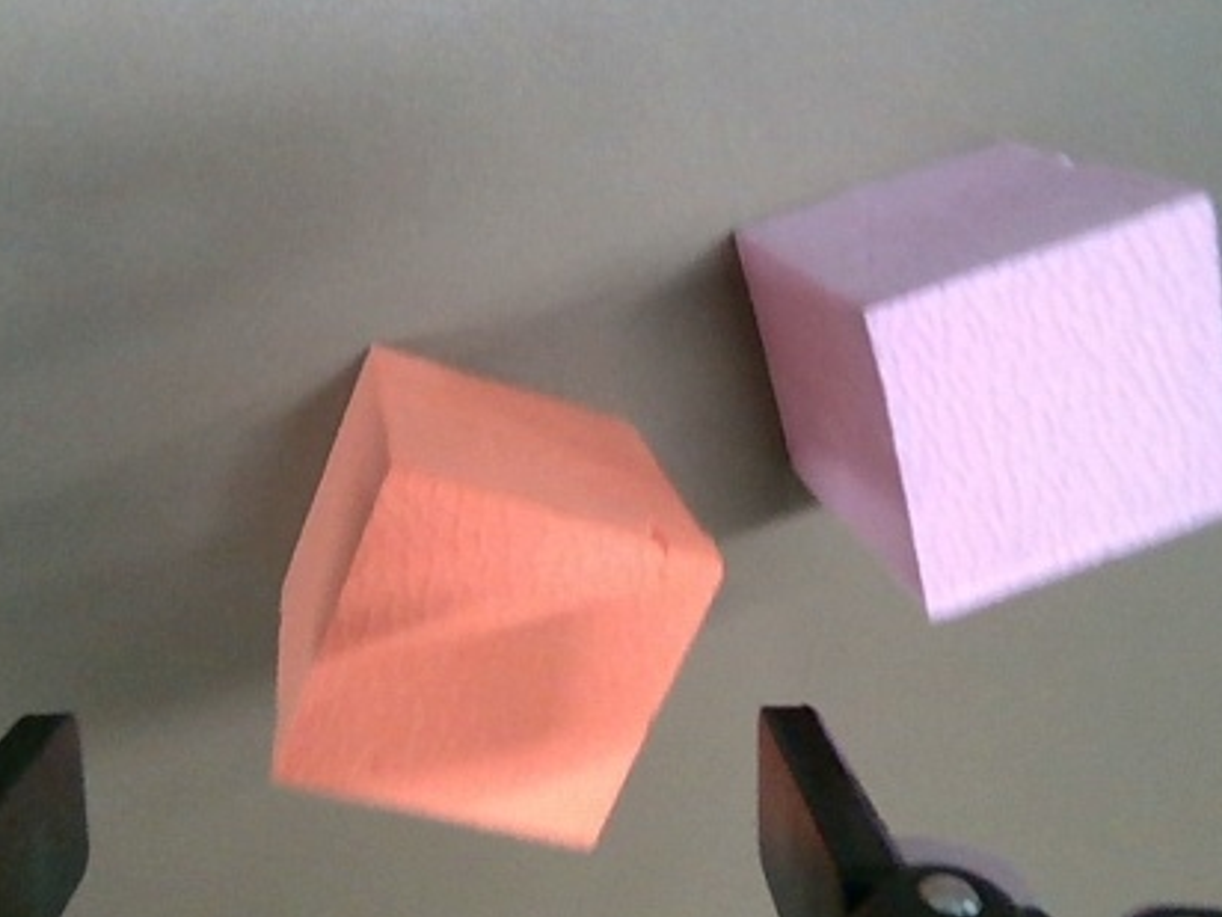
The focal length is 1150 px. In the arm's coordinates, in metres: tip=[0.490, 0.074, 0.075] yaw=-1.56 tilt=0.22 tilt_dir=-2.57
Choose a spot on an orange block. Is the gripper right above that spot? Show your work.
Orange block: pixel (490, 606)
Where the gripper would land: (414, 644)
Gap right in the image ≈ 0.012 m
Gap up in the image ≈ 0.006 m
Image right, in the arm's axes = (cos(yaw), sin(yaw)) = (cos(-1.56), sin(-1.56)) = (0.011, -1.000)
Image up, in the arm's axes = (-sin(yaw), cos(yaw)) = (1.000, 0.011)
Move = gap right * image right + gap up * image up = 0.012 * (0.011, -1.000) + 0.006 * (1.000, 0.011) = (0.006, -0.012) m
Target = tip + move = (0.490, 0.074) + (0.006, -0.012) = (0.496, 0.062) m
Length of the move = sqrt(0.006^2 + (-0.012)^2) = 0.013 m
Lined up (within 0.02 m)? 0.013 < 0.02, so yes
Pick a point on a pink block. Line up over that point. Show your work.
Pink block: pixel (1003, 369)
Where the gripper would land: (414, 644)
Gap right in the image ≈ 0.095 m
Gap up in the image ≈ 0.040 m
Image right, in the arm's axes = (cos(yaw), sin(yaw)) = (cos(-1.56), sin(-1.56)) = (0.011, -1.000)
Image up, in the arm's axes = (-sin(yaw), cos(yaw)) = (1.000, 0.011)
Move = gap right * image right + gap up * image up = 0.095 * (0.011, -1.000) + 0.040 * (1.000, 0.011) = (0.041, -0.095) m
Target = tip + move = (0.490, 0.074) + (0.041, -0.095) = (0.531, -0.021) m
Length of the move = sqrt(0.041^2 + (-0.095)^2) = 0.103 m
Lined up before moving (within 0.02 m)? 0.103 >= 0.02, so no
